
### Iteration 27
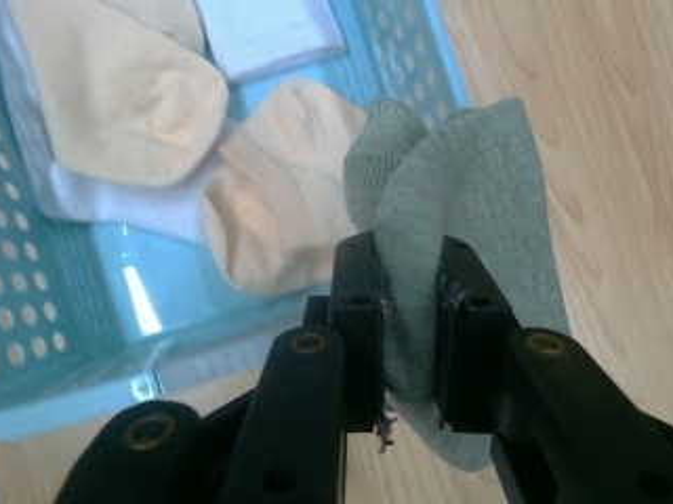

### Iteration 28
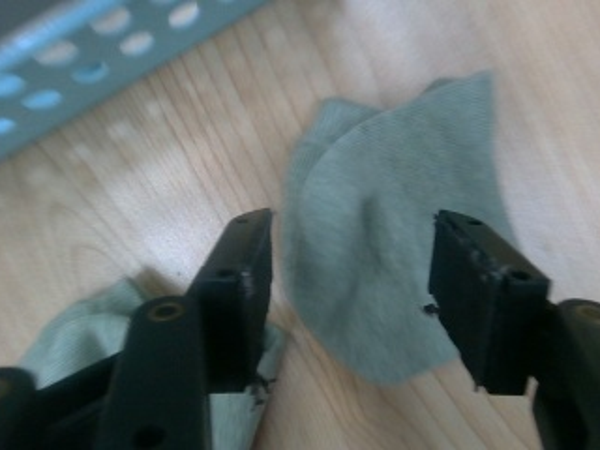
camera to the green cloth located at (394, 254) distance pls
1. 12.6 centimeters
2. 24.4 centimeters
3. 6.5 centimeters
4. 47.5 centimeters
1

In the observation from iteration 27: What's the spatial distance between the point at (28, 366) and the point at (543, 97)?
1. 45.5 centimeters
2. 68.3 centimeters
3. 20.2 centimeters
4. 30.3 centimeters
4

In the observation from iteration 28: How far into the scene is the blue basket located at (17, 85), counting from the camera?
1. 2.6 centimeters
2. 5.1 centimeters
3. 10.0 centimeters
3

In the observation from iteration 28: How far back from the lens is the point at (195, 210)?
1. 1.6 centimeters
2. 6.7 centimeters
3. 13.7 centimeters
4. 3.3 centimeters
3

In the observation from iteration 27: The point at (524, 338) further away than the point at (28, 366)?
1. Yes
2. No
2

